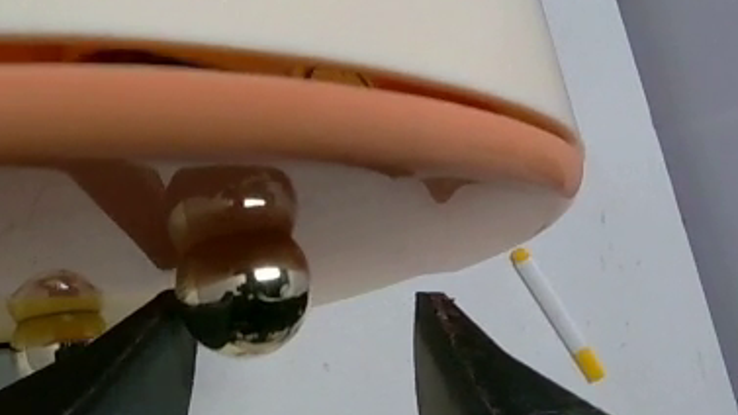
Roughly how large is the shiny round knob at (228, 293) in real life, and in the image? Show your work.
Physical span ≈ 2.1 cm
Opposite edges: (177, 293), (308, 293)
Span in the image = 308 − 177 = 131 px
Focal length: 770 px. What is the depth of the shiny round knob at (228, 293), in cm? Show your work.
Depth = focal length × physical span / span in the image = 770 × 2.1 / 131 = 12.3 cm
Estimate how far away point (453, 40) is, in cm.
11.0
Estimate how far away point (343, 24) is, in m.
0.097
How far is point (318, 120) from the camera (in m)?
0.092
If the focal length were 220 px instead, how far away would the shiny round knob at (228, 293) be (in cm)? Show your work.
Depth = focal length × physical span / span in the image = 220 × 2.1 / 131 = 3.5 cm
